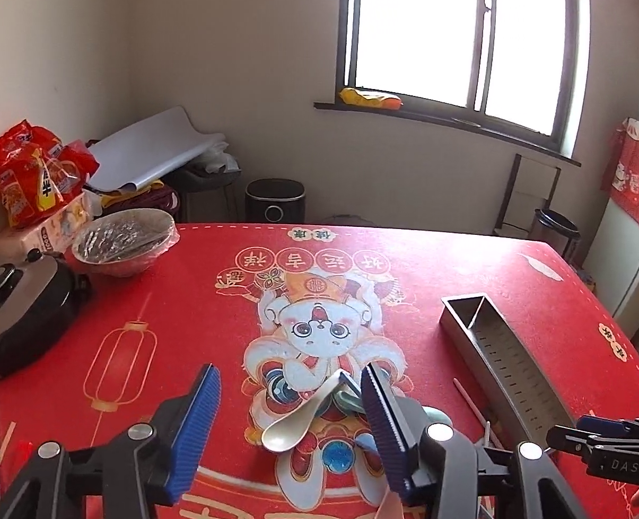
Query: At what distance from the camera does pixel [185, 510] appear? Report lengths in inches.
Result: 8.8 inches
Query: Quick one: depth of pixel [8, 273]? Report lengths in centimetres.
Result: 34.1 centimetres
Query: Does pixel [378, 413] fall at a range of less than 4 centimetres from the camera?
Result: No
